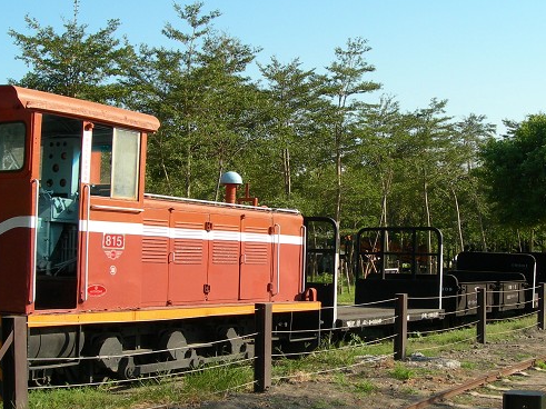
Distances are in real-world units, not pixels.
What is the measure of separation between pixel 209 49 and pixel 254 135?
10.1 ft

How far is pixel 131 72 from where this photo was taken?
81.7 feet

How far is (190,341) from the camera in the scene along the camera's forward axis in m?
10.9

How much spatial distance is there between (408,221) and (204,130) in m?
25.3

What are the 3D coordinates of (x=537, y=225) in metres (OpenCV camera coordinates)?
(10.07, 0.78, 29.57)

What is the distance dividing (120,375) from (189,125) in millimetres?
15096

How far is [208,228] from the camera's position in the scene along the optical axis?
1128cm

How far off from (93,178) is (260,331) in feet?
9.03

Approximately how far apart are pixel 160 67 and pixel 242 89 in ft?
9.68

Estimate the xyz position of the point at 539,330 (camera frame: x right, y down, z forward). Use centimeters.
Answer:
(599, 283, 1737)

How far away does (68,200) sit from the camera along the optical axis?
32.1 ft

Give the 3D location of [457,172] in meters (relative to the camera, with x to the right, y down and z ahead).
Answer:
(9.85, -1.70, 41.80)

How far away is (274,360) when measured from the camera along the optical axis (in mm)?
12196

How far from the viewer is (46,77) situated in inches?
931

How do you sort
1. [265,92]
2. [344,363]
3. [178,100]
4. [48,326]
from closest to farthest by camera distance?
1. [48,326]
2. [344,363]
3. [178,100]
4. [265,92]

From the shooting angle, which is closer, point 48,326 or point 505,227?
point 48,326

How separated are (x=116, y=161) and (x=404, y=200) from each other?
3514cm

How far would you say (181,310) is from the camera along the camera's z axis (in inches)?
407

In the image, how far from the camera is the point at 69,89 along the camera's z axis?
77.1 ft

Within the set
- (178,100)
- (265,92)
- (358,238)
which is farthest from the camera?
(265,92)

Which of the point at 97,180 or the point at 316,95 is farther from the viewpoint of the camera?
the point at 316,95

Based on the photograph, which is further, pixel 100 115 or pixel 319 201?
pixel 319 201

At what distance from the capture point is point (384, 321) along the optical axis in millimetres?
13914
